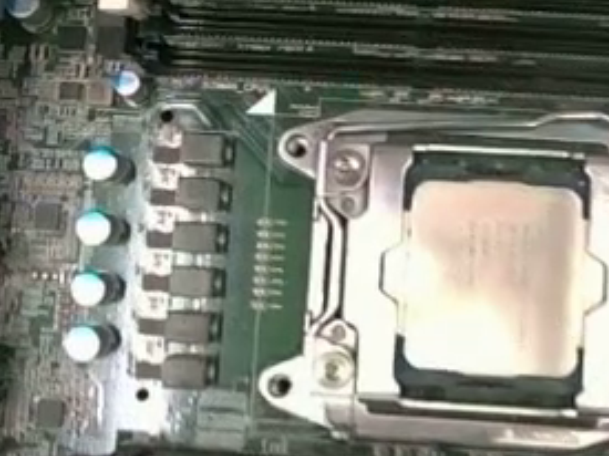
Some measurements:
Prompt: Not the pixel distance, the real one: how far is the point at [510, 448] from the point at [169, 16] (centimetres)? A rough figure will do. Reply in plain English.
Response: The point at [169, 16] lies at a distance from the point at [510, 448] of about 13 centimetres.

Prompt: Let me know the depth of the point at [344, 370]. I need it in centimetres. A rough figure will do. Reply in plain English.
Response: The estimated depth of the point at [344, 370] from the camera is 20 centimetres.

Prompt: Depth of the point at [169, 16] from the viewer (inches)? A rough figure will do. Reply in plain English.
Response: The estimated depth of the point at [169, 16] from the camera is 8 inches.

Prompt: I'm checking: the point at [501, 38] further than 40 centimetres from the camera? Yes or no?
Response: No

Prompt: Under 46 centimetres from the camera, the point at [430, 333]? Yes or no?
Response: Yes

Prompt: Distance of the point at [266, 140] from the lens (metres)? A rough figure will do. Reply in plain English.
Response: The point at [266, 140] lies at roughly 0.21 metres from the camera.

